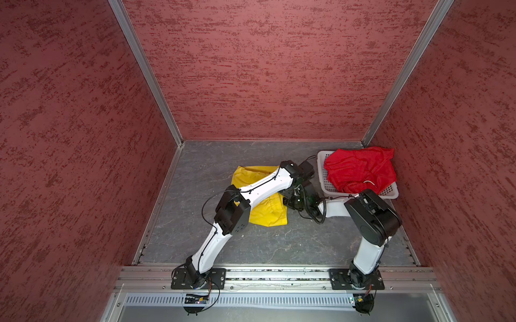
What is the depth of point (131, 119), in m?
0.826
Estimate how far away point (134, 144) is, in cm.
84.5
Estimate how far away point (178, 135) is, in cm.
121.7
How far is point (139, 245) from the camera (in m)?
0.879
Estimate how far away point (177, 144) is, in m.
1.261
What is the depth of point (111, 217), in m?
0.715
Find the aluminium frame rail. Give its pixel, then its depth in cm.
(129, 278), 76.1 cm
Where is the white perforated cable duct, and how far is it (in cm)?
(132, 301), 70.9 cm
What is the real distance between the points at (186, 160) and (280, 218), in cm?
64.6
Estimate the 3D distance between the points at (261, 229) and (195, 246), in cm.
29.2
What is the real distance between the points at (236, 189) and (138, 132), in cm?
61.0
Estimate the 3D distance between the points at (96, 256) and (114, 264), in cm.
10.7
